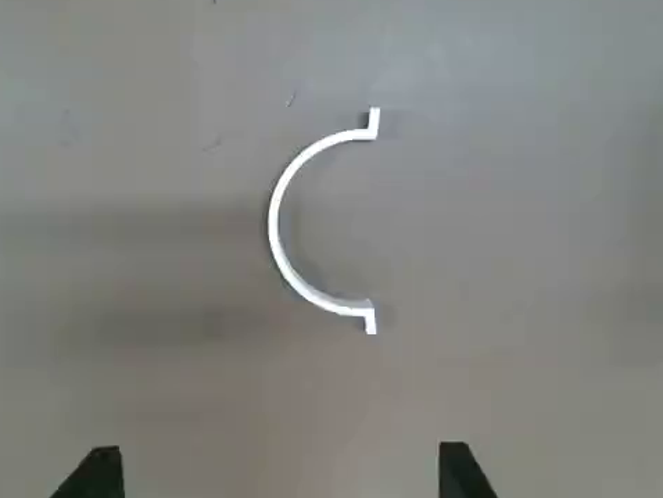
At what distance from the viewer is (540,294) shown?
490mm

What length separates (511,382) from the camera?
1.659 ft

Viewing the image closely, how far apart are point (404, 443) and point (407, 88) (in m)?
0.327

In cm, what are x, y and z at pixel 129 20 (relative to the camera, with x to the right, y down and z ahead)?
(-16.4, -18.6, 43.1)

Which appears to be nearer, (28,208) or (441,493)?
(441,493)

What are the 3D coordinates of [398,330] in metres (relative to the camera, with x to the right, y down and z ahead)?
(0.061, 0.075, 0.492)

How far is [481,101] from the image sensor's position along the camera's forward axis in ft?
1.490

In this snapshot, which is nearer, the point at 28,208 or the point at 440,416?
the point at 28,208

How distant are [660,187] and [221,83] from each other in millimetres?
389

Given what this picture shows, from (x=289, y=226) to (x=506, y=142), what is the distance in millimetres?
199

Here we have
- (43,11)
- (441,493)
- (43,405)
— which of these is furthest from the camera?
(43,405)

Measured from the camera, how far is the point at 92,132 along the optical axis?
1.466 feet

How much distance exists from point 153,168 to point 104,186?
45 millimetres

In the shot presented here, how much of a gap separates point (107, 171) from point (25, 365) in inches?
7.89

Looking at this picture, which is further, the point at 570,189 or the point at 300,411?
the point at 300,411

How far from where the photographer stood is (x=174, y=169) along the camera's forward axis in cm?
45.6

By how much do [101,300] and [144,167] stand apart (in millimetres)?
128

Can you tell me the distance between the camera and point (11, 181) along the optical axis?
1.484 ft

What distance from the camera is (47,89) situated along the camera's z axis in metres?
0.439

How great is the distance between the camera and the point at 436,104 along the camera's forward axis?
454 mm

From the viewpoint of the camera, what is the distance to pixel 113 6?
16.88 inches

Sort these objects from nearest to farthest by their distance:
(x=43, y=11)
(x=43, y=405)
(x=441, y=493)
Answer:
(x=441, y=493)
(x=43, y=11)
(x=43, y=405)

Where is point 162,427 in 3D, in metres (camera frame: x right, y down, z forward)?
(-0.161, 0.171, 0.504)
